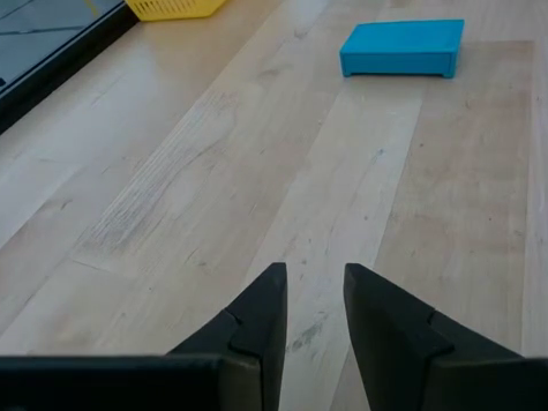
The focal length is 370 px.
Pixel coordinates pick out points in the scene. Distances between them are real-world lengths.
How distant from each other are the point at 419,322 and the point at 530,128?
13.6 cm

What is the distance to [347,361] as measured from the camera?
0.12m

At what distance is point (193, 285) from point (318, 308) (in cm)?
5.2

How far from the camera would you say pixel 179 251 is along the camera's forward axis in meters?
0.16

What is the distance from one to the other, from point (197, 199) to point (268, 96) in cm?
8.6

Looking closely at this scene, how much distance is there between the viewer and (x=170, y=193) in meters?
0.19

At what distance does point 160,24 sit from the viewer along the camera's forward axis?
36.5 centimetres

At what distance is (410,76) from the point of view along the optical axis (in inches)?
8.17

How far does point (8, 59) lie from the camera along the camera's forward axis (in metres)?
3.08

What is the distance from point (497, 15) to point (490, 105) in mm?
92

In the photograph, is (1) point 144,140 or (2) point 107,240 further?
(1) point 144,140

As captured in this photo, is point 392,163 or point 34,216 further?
point 34,216

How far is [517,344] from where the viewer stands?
10.7 centimetres

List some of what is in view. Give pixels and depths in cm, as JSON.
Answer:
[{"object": "blue rectangle", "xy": [403, 50], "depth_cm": 19.9}]

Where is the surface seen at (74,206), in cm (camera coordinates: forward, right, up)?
(20.6, -11.0, 0.0)

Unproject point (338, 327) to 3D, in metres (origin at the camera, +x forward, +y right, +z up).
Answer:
(0.124, 0.022, -0.041)

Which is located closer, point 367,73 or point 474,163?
point 474,163

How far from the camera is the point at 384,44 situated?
0.21 metres
